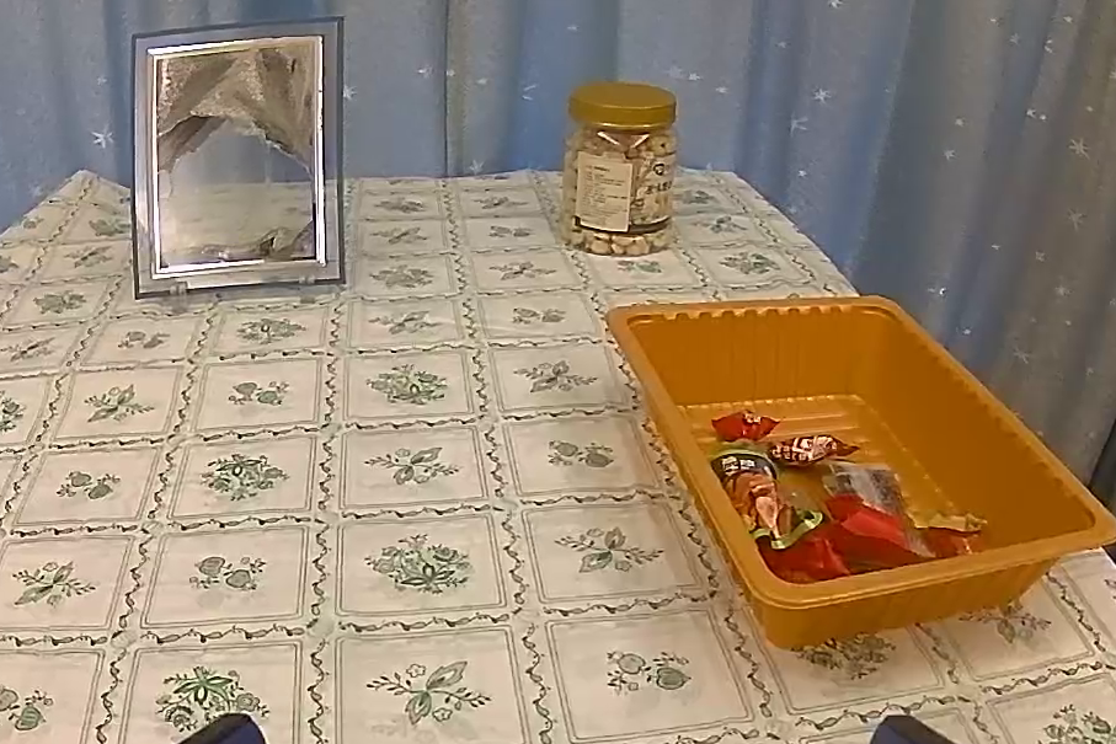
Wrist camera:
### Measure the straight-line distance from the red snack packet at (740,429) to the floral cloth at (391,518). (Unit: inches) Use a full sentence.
In the real scene, the red snack packet at (740,429) and the floral cloth at (391,518) are separated by 8.5 inches, point to point.

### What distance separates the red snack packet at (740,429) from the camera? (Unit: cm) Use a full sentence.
The red snack packet at (740,429) lies at roughly 55.7 centimetres from the camera.

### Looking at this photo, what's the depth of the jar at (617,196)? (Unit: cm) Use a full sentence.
The jar at (617,196) sits 75.1 centimetres from the camera.

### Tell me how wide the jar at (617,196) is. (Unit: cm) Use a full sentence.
From the image, the width of the jar at (617,196) is estimated at 9.5 centimetres.

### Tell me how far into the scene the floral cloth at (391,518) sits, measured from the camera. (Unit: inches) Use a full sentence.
The range from the camera to the floral cloth at (391,518) is 19.6 inches.

